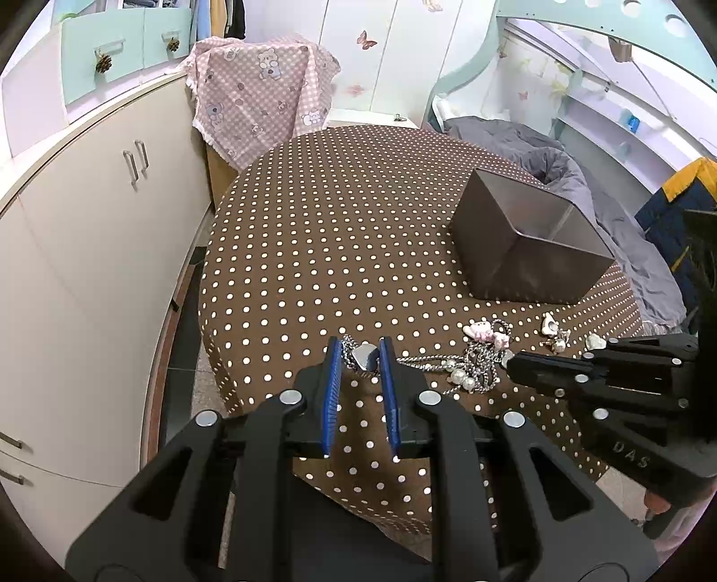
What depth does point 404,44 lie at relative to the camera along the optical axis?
1213 mm

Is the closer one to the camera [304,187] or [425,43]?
[304,187]

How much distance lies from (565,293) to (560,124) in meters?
2.33

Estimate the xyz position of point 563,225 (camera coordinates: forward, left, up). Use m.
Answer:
(0.247, -0.229, 0.058)

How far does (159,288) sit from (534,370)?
98.3 centimetres

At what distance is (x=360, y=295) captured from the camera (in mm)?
185

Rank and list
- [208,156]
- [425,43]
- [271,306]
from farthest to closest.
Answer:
[425,43] → [208,156] → [271,306]

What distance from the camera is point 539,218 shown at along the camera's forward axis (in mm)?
250

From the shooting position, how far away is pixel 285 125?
0.91m

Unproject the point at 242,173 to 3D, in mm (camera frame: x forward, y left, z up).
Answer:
(268, 128, 113)

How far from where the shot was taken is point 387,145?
372 mm

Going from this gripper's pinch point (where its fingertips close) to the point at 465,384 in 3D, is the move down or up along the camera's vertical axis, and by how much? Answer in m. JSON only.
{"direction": "down", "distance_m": 0.030}

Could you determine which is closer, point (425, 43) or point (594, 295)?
point (594, 295)

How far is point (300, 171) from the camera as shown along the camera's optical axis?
28.4 centimetres

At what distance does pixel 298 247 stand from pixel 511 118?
214.7cm

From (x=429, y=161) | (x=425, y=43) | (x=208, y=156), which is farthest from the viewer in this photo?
(x=425, y=43)

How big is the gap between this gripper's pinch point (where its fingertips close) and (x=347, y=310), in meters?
0.05

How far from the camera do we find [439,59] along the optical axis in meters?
1.29

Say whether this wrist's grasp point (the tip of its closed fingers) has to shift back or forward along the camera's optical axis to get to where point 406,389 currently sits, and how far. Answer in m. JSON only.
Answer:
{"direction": "back", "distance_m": 0.048}

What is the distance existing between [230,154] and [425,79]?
1.29 metres

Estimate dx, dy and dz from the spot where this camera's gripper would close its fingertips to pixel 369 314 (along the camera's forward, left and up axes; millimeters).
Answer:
(46, -6, 11)

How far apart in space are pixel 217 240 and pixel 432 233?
186 mm

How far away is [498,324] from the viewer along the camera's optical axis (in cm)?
18.8

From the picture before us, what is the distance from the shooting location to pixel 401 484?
0.11 m

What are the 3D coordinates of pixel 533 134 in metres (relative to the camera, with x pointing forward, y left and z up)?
(1.312, -1.081, 0.895)

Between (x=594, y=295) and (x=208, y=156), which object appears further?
(x=208, y=156)

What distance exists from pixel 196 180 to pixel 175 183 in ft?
0.66
